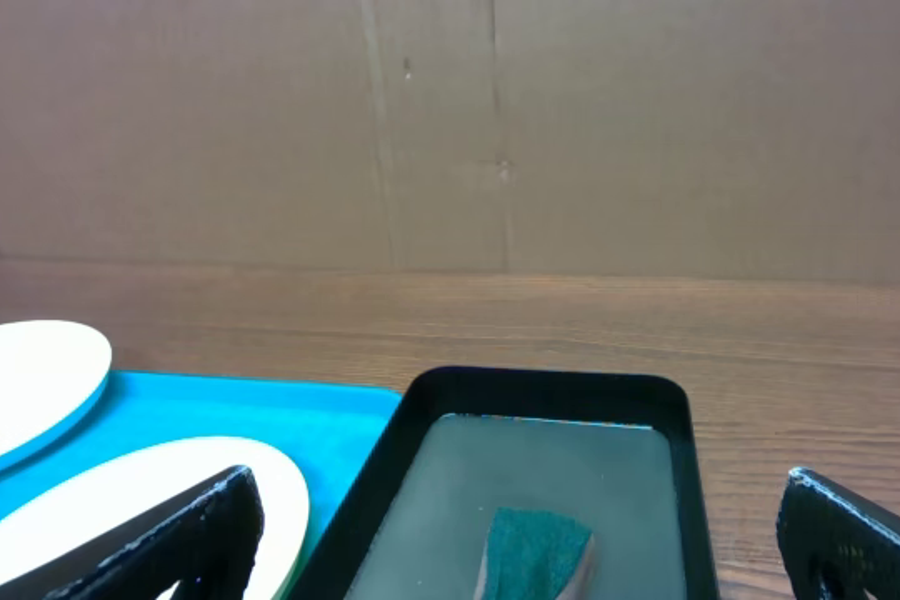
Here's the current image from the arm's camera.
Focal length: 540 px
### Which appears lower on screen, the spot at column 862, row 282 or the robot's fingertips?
The robot's fingertips

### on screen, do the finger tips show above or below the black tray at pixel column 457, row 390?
Below

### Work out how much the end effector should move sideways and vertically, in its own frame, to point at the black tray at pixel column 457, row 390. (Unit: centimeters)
Left: 4 centimeters, then down: 15 centimeters

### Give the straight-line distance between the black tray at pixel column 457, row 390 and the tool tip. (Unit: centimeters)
Around 30 centimeters

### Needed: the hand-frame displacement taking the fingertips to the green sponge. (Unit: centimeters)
Right: 1 centimeter, then down: 15 centimeters, then forward: 12 centimeters

